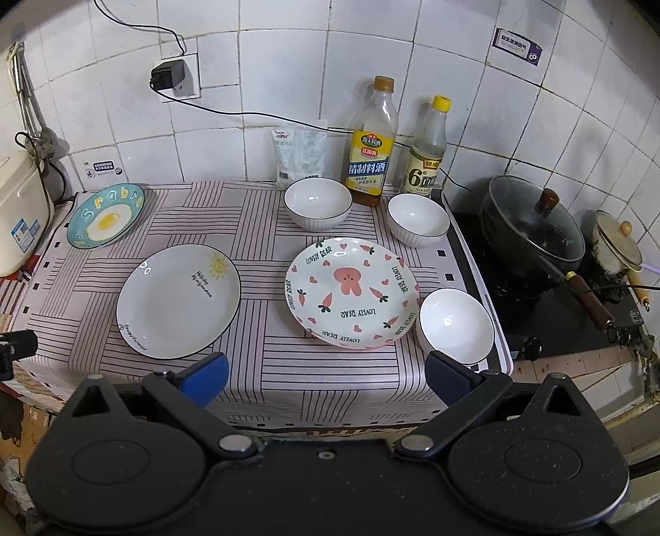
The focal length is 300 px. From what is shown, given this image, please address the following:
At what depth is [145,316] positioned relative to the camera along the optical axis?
0.416 metres

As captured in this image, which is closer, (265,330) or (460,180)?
(265,330)

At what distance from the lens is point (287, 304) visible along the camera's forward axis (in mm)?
423

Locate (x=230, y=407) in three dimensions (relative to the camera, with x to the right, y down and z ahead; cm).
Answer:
(-14.7, 18.4, 43.1)

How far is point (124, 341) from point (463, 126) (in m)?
0.748

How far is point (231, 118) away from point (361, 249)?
36.3cm

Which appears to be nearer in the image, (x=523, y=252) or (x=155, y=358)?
(x=155, y=358)

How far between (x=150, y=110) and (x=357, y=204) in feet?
1.575

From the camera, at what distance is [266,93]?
48.1cm

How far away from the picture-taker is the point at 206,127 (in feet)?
1.725

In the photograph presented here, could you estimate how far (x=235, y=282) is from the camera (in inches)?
17.65

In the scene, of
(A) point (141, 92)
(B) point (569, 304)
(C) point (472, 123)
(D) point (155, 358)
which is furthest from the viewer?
(B) point (569, 304)

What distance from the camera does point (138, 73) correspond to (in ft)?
1.302

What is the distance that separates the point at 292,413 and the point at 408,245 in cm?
35.2

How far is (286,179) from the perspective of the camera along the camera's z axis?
1.905ft

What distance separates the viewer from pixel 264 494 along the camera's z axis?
4.4 cm

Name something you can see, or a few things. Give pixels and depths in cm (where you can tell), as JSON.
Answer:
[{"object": "white sun plate", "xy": [177, 299], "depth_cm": 44.1}, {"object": "small pot", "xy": [614, 243]}, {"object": "lidded black pot", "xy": [532, 226], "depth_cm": 49.4}, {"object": "bottles", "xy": [424, 158], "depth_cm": 51.2}, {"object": "white bag", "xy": [300, 151], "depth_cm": 54.4}, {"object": "pink bear plate", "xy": [352, 291], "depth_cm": 47.9}]

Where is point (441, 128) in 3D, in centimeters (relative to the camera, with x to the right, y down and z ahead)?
(20.9, -28.9, 47.4)
